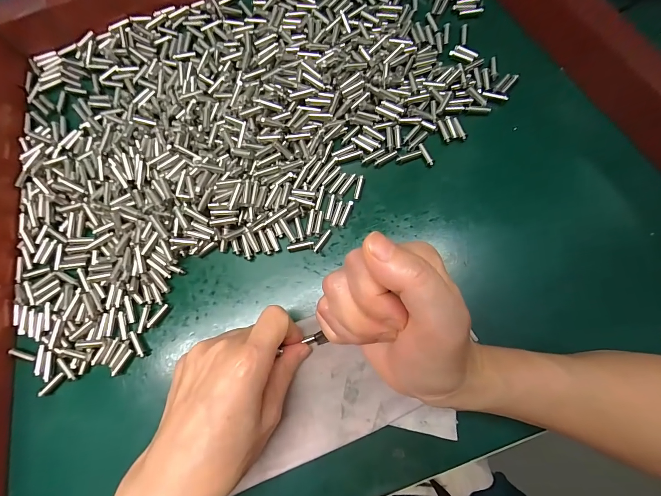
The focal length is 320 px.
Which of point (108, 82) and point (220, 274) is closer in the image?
point (220, 274)

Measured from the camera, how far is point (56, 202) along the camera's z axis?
261 mm

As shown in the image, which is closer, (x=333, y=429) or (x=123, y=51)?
(x=333, y=429)

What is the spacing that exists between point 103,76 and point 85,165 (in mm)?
90

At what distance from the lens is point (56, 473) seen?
23.0 centimetres

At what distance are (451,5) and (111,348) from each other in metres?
0.400

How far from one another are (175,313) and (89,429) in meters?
0.102

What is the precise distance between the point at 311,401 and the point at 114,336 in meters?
0.154

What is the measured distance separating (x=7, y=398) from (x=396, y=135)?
35.4 centimetres

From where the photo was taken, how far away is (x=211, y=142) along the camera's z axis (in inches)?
10.18

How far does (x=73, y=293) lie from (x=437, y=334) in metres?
0.267

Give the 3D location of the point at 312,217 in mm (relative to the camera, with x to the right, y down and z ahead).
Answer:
(-14, -24, 253)

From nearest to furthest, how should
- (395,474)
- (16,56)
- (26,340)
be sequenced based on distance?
(395,474) → (26,340) → (16,56)

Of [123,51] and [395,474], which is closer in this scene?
[395,474]

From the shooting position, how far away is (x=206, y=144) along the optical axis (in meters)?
0.260

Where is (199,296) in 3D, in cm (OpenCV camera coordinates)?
(-10.1, 3.8, 24.8)

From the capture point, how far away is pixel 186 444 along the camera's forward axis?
0.163 m

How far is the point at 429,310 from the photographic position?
12.9 cm

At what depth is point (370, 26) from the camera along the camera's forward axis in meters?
0.282

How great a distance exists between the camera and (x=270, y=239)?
25.1 centimetres

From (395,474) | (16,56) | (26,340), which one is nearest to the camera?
(395,474)

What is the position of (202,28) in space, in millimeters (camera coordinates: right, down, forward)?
(-118, -202, 297)

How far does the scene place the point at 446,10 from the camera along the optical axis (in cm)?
28.8
